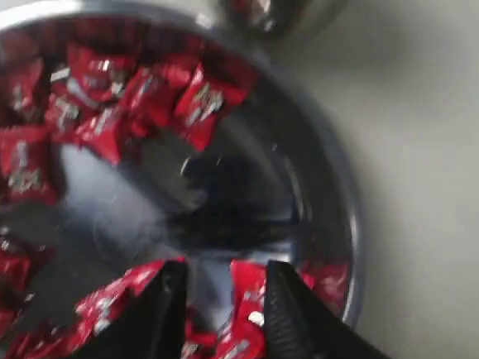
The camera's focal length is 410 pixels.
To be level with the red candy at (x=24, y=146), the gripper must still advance 9.4 cm.
